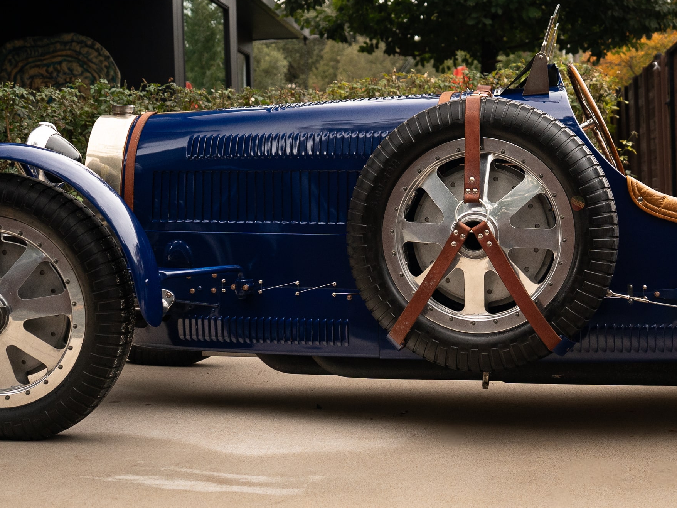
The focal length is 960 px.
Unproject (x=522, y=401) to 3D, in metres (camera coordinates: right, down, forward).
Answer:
(0.72, 0.58, 3.73)

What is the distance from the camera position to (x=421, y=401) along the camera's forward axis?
147 inches

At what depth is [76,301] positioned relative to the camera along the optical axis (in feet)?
10.2

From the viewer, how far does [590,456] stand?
9.36 feet

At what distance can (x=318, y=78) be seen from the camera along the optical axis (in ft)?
153

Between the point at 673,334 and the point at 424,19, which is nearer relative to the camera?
the point at 673,334

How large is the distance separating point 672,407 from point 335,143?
160 centimetres

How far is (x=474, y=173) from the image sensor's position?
9.40ft

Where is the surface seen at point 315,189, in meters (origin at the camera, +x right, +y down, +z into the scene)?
(-0.07, -0.22, 3.29)

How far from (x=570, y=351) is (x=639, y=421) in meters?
0.56

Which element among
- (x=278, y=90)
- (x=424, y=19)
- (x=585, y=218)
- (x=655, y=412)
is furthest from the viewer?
(x=424, y=19)

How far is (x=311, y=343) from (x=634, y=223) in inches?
44.6

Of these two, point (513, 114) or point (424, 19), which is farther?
point (424, 19)

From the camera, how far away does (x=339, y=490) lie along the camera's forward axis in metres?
2.59

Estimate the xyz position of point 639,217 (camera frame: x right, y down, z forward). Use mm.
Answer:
(948, -112, 2934)

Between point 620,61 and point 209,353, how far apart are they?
20091 millimetres

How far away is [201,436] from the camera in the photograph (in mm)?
3236

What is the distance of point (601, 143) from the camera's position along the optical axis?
135 inches

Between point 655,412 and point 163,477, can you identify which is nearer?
point 163,477

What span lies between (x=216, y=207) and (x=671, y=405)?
1.84 meters

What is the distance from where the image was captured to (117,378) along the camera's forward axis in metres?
3.70

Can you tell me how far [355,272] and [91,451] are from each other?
96cm

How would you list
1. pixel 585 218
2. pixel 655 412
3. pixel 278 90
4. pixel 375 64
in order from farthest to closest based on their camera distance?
pixel 375 64, pixel 278 90, pixel 655 412, pixel 585 218
